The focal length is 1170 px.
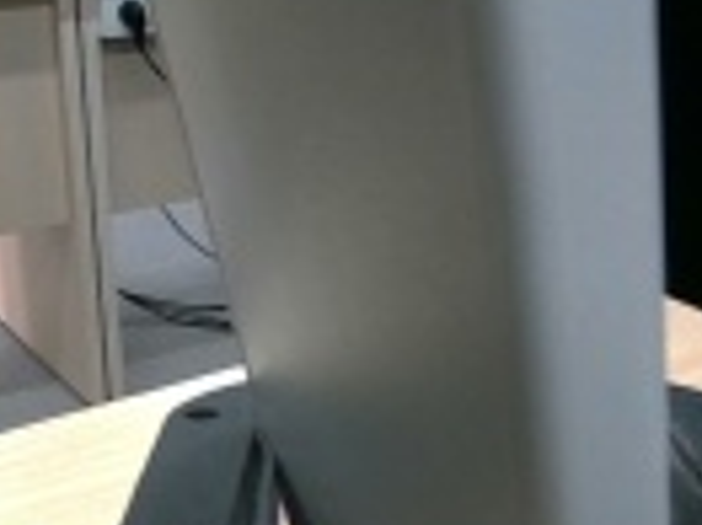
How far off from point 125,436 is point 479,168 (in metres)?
0.498

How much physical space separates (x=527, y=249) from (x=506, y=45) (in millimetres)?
10

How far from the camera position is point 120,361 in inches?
76.46

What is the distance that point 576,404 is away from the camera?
62 millimetres

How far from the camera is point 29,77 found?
169.9 cm

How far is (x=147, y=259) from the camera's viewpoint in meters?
2.540

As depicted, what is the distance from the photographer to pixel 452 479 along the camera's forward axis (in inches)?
2.90

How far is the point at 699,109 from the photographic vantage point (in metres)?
1.452

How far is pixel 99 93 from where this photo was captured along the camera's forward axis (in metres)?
1.753

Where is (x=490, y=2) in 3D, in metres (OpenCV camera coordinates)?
(0.006, -0.012, 0.056)

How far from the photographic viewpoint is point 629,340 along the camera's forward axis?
0.205 feet

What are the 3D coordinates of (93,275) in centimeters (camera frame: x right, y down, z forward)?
(-40.9, 2.4, 186.2)

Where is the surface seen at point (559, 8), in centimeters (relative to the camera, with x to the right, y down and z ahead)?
(1.0, -1.2, 5.6)

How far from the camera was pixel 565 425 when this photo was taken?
0.205 ft
